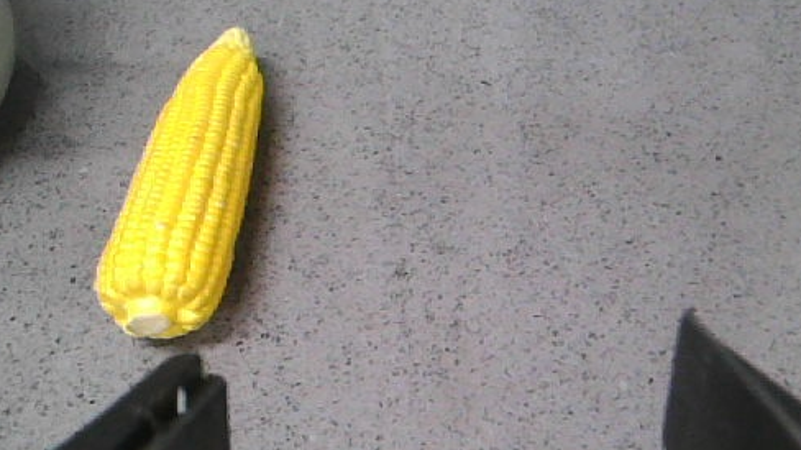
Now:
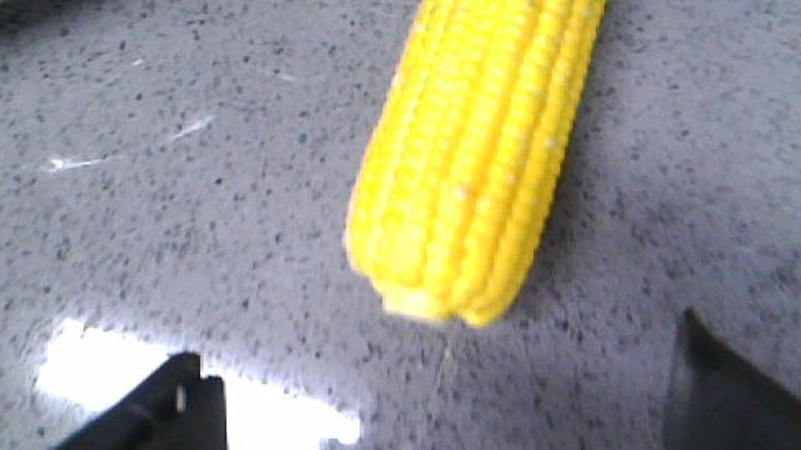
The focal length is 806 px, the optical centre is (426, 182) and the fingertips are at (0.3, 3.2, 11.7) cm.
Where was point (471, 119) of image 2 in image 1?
[166, 194]
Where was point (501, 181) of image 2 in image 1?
[190, 220]
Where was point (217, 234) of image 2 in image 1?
[12, 349]
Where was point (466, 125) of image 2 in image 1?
[163, 198]
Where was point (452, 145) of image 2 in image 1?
[154, 208]
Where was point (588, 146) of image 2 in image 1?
[268, 237]
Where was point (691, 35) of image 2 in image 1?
[322, 170]
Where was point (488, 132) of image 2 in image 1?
[177, 198]
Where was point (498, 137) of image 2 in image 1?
[184, 200]
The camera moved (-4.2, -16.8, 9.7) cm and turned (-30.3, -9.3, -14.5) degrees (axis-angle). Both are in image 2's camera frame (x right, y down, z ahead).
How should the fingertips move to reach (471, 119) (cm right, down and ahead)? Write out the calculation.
In image 1: (166, 194)
Lens distortion: small
With the camera's turn undone = (166, 194) rotated by (30.3, 9.3, 14.5) degrees = (341, -322)
Shift in y = -322 - 119 = -441 px
Pixels from centre = -322 - 182 = -504 px
Depth = (focal length * move down - pixels from centre * move ahead) / shift = (806 * (-16.8) - (-504) * 9.7) / (-441) = (-13540.8 - (-4888.8)) / (-441) = -8652 / (-441) = 19.6 cm
Right of the camera = (x - centre x) * depth / focal length = (471 - 426) * 19.6 / 806 = 1.1 cm
Down from the camera = (y - centre y) * depth / focal length = (119 - 182) * 19.6 / 806 = -1.5 cm
Offset = (right, down, depth) - fingertips = (1.1, -1.5, 19.6) - (0.3, 3.2, 11.7) = (0.8, -4.7, 7.9) cm
Between the fingers? no
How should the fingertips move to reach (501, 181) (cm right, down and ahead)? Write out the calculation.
In image 1: (190, 220)
Lens distortion: small
With the camera's turn undone = (190, 220) rotated by (30.3, 9.3, 14.5) degrees = (362, -282)
Shift in y = -282 - 181 = -463 px
Pixels from centre = -282 - 182 = -464 px
Depth = (focal length * move down - pixels from centre * move ahead) / shift = (806 * (-16.8) - (-464) * 9.7) / (-463) = (-13540.8 - (-4500.8)) / (-463) = -9040 / (-463) = 19.5 cm
Right of the camera = (x - centre x) * depth / focal length = (501 - 426) * 19.5 / 806 = 1.8 cm
Down from the camera = (y - centre y) * depth / focal length = (181 - 182) * 19.5 / 806 = 0.0 cm
Offset = (right, down, depth) - fingertips = (1.8, 0.0, 19.5) - (0.3, 3.2, 11.7) = (1.5, -3.2, 7.8) cm
Between the fingers? no
